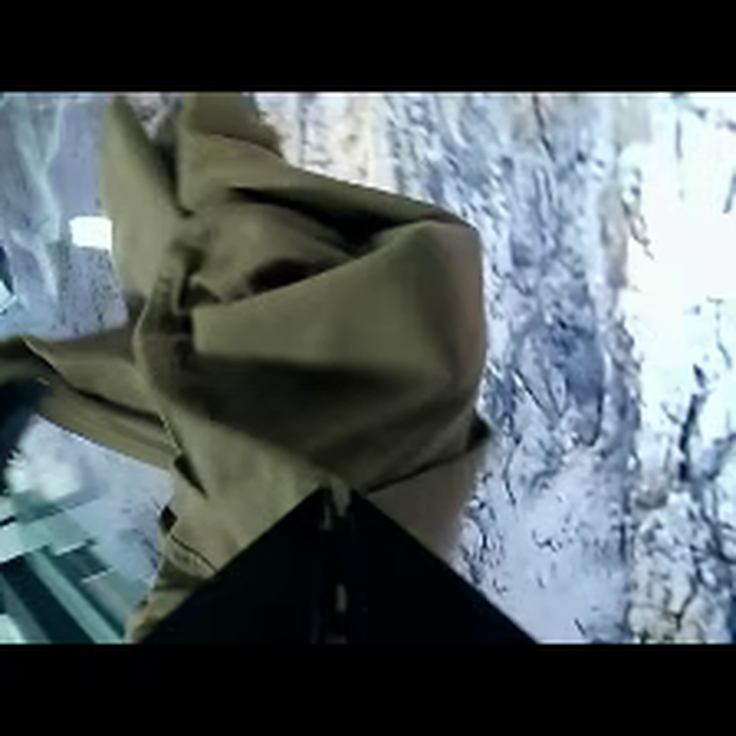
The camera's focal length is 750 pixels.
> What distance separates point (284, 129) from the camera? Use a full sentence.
The camera depth at point (284, 129) is 0.306 metres.
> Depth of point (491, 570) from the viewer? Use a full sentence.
The camera's distance to point (491, 570) comes out to 0.286 metres.
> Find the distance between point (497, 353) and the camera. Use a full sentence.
The camera sees point (497, 353) at a depth of 0.250 metres.
